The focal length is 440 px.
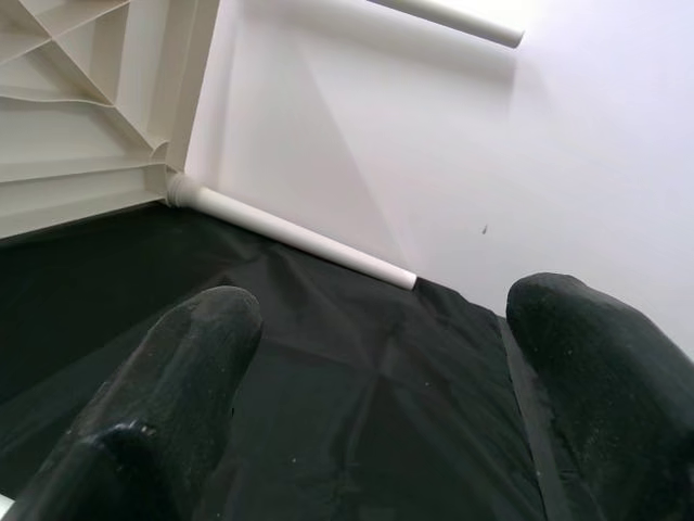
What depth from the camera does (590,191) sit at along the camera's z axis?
0.548 metres

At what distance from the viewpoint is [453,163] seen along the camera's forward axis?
1.905 ft

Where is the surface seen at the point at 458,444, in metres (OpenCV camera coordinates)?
(0.075, 0.132, 0.304)

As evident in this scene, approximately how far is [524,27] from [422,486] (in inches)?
20.41

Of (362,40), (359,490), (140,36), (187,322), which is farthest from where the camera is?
(362,40)

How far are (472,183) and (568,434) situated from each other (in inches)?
21.07

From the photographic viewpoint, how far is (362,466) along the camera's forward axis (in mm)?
256

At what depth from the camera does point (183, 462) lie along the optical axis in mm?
62

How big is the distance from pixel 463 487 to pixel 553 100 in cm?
46.7

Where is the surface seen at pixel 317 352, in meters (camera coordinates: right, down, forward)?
(-0.027, 0.081, 0.363)

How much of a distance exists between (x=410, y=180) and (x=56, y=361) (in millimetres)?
457

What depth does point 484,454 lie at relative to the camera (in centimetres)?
30.2

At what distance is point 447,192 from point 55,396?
48.5 cm

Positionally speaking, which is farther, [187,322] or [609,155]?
[609,155]

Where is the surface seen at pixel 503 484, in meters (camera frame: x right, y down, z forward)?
(0.098, 0.147, 0.278)

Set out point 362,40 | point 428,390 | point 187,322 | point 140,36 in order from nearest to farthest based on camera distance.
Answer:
point 187,322, point 428,390, point 140,36, point 362,40

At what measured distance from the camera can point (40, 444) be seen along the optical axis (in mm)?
206

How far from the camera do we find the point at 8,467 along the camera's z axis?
19.1 centimetres

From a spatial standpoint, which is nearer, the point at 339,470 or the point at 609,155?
the point at 339,470

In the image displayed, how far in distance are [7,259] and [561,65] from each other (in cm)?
60.7

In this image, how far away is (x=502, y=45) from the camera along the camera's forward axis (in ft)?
1.692

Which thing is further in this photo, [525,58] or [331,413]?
[525,58]

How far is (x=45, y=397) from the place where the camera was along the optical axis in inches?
9.17
